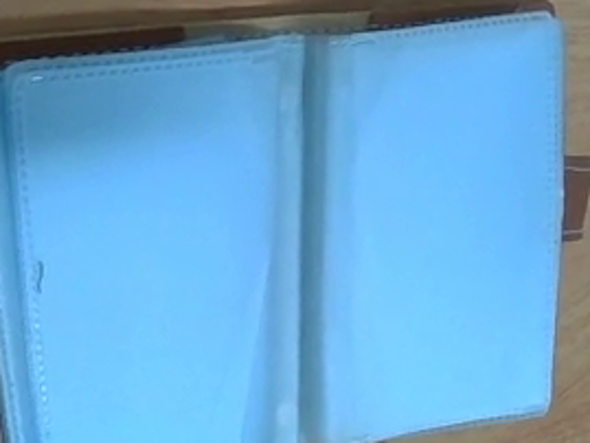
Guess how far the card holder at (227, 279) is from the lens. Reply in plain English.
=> The depth of the card holder at (227, 279) is 16.8 cm.
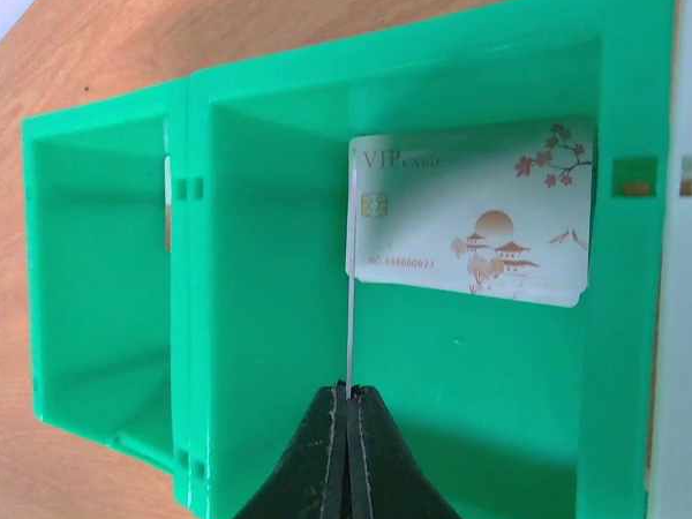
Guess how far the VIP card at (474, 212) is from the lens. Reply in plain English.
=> The depth of the VIP card at (474, 212) is 15.3 cm.
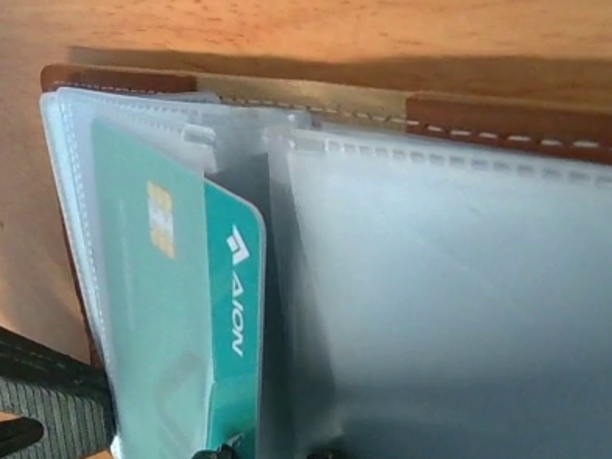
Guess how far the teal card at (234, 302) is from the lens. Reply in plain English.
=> The depth of the teal card at (234, 302) is 8.6 cm.
